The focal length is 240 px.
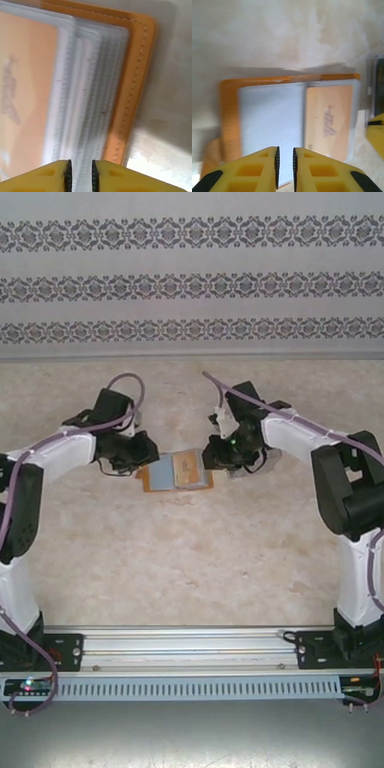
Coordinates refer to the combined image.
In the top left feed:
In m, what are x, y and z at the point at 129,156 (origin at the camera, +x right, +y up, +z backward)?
(0.016, -0.028, -0.117)

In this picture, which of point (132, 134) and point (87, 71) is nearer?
point (87, 71)

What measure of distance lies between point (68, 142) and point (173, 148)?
4.5 centimetres

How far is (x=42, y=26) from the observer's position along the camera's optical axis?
9.5 cm

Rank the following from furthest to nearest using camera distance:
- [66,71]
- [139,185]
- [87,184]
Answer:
[87,184] > [66,71] > [139,185]

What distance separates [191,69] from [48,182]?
0.067 m

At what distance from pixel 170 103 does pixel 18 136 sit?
0.073 m

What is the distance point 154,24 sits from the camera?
0.302 ft

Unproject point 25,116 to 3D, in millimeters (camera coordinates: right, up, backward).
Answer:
(-33, -10, -112)

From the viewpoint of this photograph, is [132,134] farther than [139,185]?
Yes

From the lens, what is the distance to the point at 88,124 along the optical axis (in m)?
0.103

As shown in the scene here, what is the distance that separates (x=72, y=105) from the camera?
98mm

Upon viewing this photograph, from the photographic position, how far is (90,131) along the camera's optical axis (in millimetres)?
105

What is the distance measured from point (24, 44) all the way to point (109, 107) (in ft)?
0.152

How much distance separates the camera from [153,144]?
110 mm

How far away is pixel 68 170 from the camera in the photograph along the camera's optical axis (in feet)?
0.279

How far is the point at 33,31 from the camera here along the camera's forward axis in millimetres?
98
